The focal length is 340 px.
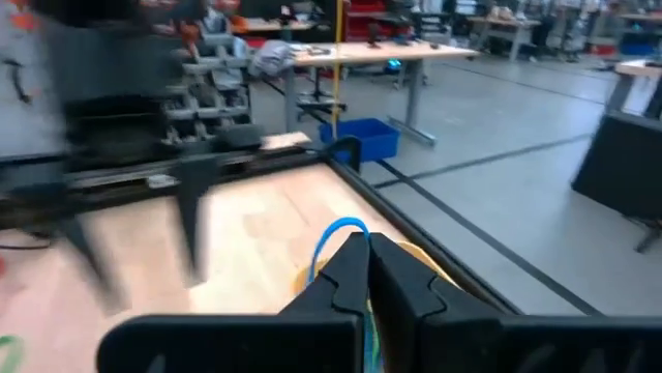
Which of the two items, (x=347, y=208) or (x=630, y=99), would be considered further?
(x=630, y=99)

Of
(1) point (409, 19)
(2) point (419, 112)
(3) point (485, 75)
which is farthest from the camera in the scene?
(3) point (485, 75)

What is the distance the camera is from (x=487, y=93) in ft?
14.420

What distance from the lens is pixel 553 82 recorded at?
494.0 cm

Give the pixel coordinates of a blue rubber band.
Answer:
(339, 233)

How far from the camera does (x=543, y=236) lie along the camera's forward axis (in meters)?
1.862

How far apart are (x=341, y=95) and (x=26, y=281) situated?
12.715 ft

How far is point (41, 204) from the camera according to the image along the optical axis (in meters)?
0.169

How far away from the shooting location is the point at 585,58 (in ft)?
18.247

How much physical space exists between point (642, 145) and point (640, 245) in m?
0.568

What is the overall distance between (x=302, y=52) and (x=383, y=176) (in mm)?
1058

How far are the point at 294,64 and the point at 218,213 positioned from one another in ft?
6.002

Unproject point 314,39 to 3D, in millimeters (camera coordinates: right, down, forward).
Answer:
(-167, -1361, 3058)

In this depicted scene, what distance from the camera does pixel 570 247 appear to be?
1.794 meters

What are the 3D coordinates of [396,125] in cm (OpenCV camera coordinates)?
(60.6, -60.4, 321.4)

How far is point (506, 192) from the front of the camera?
2274 mm

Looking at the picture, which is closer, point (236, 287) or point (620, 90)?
point (236, 287)

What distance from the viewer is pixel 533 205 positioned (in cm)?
213.9
